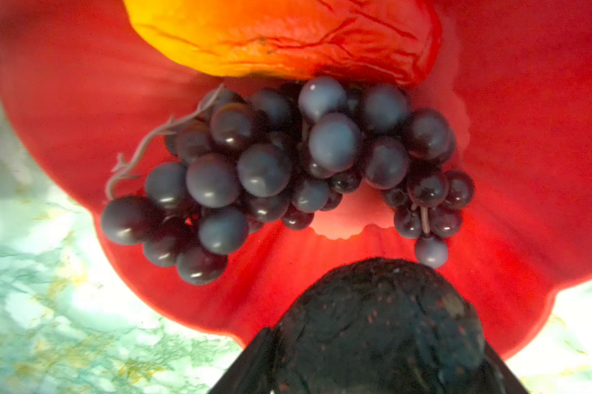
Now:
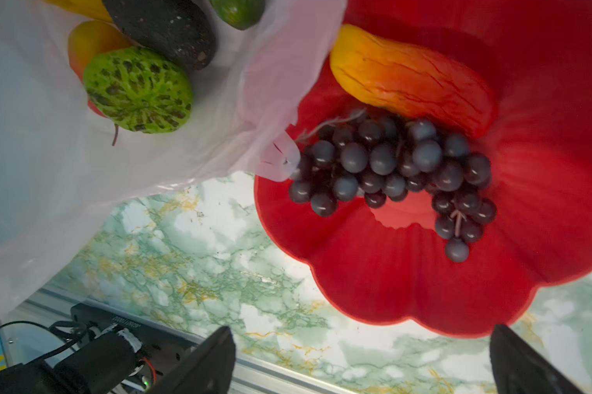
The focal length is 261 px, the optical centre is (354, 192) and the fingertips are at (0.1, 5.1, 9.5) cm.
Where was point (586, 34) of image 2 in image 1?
out of view
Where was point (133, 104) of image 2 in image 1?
out of view
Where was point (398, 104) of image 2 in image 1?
[270, 63]
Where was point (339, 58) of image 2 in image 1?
[137, 6]
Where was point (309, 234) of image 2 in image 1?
[225, 288]
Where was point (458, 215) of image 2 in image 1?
[421, 207]
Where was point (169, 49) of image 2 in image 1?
out of view
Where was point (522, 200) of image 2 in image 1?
[514, 158]
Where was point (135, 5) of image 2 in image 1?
out of view
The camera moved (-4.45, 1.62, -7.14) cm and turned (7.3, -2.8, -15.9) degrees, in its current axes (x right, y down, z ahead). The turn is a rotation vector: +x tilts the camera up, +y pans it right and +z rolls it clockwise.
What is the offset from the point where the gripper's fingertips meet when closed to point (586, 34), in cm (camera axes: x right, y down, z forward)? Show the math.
Same point in image 1: out of view, so can't triangulate
Depth ~ 14.1 cm
Right of the camera ~ 12.5 cm
Down from the camera ~ -8.0 cm
From the fingertips = (right, down, depth) - fingertips = (12.5, -8.0, 14.1) - (0.1, 5.1, 9.5) = (12.4, -13.1, 4.6) cm
Would the fingertips close on that exact spot? no
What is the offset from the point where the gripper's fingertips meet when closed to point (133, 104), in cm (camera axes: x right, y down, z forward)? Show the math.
Same point in image 1: out of view, so can't triangulate
Depth ~ 21.3 cm
Right of the camera ~ -18.1 cm
Down from the camera ~ -6.7 cm
From the fingertips = (right, down, depth) - fingertips = (-18.1, -6.7, 21.3) - (0.1, 5.1, 9.5) = (-18.2, -11.8, 11.8) cm
Would the fingertips close on that exact spot? no
